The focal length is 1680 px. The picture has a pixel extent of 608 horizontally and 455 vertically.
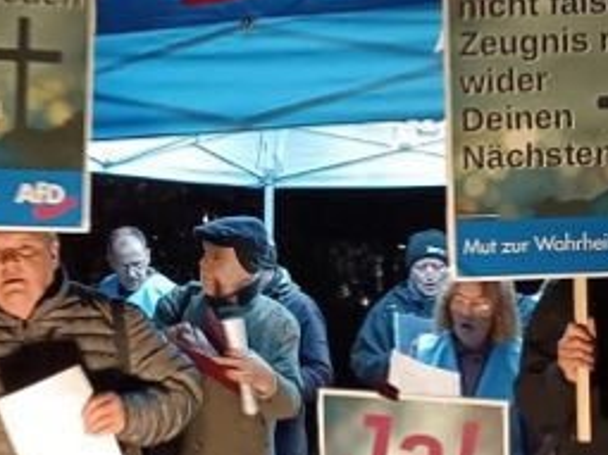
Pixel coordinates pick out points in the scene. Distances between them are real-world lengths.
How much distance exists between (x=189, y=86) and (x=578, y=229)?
2427 millimetres

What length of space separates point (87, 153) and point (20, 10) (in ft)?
1.31

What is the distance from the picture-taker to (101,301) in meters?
4.32

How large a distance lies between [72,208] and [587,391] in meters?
1.40

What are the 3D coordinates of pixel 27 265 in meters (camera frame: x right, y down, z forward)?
(-0.71, 0.10, 4.26)

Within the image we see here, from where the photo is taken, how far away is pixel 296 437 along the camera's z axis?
688 cm

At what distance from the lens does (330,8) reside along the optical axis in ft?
20.6

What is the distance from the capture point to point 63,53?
4251mm

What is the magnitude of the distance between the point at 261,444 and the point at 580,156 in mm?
1978

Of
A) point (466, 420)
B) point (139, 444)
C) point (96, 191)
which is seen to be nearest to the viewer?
point (139, 444)

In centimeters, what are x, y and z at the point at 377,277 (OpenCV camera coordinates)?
(112, 76, 2567)

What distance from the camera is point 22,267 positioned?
14.0 ft

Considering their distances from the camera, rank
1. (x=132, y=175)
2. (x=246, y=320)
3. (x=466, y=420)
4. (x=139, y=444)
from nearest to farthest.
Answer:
(x=139, y=444)
(x=466, y=420)
(x=246, y=320)
(x=132, y=175)

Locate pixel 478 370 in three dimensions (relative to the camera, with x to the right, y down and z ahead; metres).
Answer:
(0.58, 0.48, 5.63)

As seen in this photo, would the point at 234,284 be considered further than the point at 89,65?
Yes

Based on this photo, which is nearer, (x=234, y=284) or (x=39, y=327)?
(x=39, y=327)

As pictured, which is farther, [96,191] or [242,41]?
[96,191]

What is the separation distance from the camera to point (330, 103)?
644 cm

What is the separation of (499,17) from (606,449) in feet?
3.88

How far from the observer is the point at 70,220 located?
13.8ft

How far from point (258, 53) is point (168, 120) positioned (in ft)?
1.52

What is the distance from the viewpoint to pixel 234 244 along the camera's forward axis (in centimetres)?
605

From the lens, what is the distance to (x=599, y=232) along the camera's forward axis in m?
4.45
